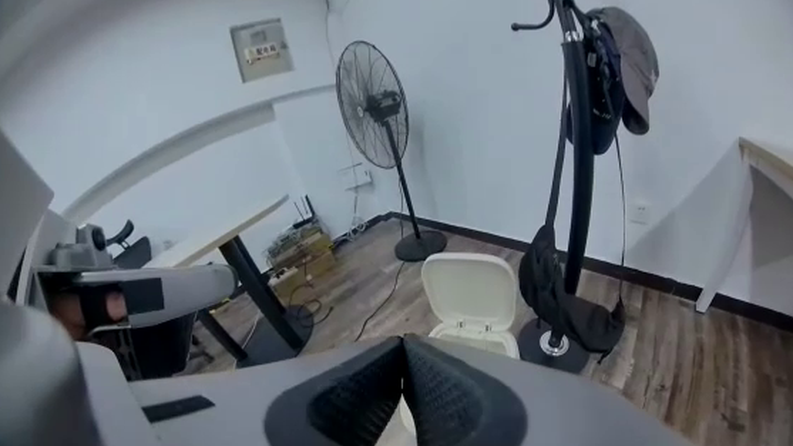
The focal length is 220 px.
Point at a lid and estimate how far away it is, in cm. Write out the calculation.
Location: (471, 288)
Edges: (424, 285), (515, 294)
Size in the image = sqrt((515 - 424)^2 + (294 - 285)^2) = 91 px
Actual size ≈ 18.8 cm
Depth = focal length * actual size / size in the image = 220 * 18.8 / 91 = 45.5 cm
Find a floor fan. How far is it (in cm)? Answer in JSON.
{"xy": [370, 93], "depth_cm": 122.2}
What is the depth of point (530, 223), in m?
1.188
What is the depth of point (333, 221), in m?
2.176
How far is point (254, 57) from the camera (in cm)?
135.5
